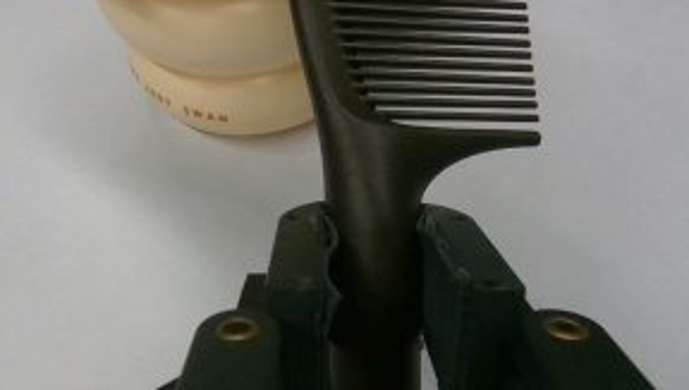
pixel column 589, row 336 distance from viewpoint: 6.8 cm
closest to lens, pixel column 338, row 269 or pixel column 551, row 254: pixel column 338, row 269
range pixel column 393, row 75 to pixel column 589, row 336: 5.3 cm
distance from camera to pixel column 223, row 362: 6.1 cm
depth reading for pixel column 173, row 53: 16.8 cm
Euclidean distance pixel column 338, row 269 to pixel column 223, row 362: 3.4 cm
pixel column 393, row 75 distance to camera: 9.5 cm
